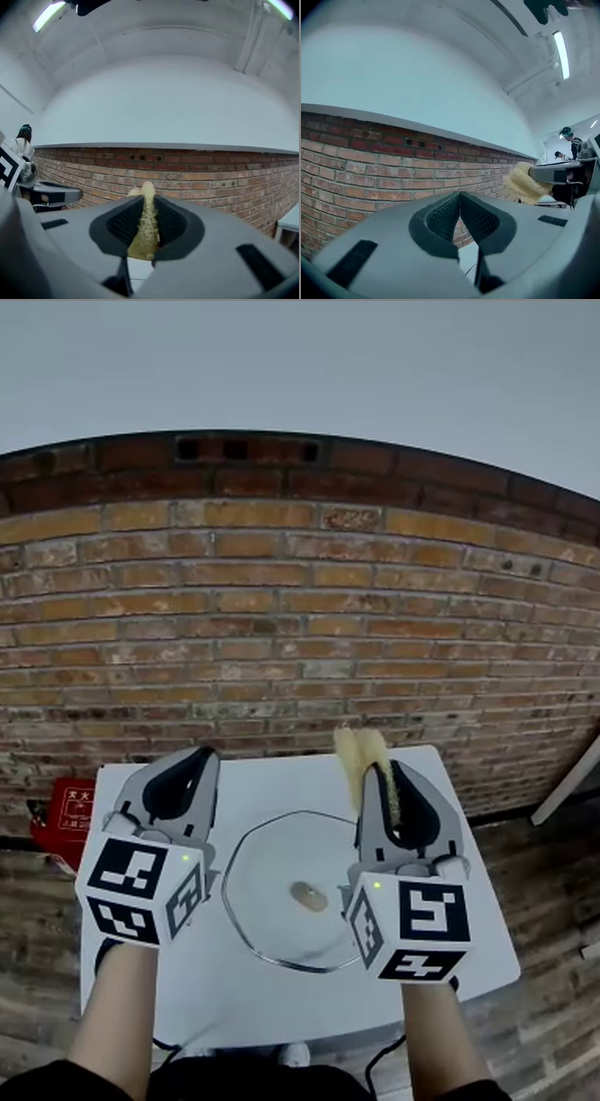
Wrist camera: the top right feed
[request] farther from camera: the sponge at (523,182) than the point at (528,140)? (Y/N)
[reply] N
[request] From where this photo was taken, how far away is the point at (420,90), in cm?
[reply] 43.6 centimetres
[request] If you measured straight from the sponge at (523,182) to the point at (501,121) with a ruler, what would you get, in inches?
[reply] 37.0 inches
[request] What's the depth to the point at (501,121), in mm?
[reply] 880 millimetres
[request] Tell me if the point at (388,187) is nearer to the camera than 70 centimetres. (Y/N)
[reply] Y
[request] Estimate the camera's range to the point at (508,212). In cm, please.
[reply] 5.3 centimetres
